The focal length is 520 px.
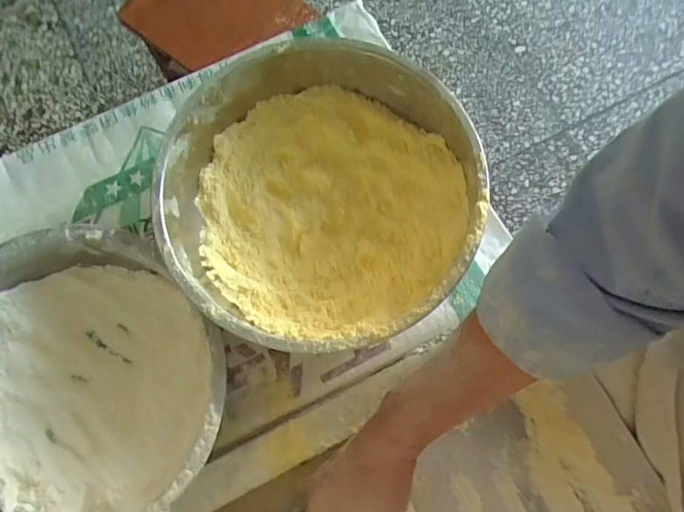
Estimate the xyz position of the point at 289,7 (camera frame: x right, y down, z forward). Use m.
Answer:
(-0.082, -0.393, 0.814)

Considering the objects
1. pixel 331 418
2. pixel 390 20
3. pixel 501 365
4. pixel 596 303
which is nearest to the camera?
pixel 596 303

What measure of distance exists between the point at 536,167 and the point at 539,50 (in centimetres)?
30.0

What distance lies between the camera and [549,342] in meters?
0.320

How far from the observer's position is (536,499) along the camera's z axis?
454mm

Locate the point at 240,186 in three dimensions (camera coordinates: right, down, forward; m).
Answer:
(-0.092, -0.063, 0.467)

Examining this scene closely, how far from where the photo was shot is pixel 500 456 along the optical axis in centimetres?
46.3

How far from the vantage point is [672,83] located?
3.914 ft

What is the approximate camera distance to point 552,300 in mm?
307

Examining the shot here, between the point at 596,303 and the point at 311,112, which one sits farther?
the point at 311,112

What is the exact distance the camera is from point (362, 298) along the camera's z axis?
1.442 feet

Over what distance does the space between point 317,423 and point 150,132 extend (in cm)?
31.0

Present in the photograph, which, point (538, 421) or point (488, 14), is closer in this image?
point (538, 421)

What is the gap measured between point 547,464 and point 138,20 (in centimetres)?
78.4

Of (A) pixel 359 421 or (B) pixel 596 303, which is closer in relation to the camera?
(B) pixel 596 303

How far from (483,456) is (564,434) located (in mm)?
75

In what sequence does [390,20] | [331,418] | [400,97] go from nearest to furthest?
[331,418] < [400,97] < [390,20]

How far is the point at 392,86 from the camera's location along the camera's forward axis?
0.454 m

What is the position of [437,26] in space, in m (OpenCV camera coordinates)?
(0.219, -0.526, 1.181)

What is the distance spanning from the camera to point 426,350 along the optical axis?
43.2cm

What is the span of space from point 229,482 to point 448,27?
1.109 metres

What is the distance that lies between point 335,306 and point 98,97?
2.979ft

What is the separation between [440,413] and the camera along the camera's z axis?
1.181 ft
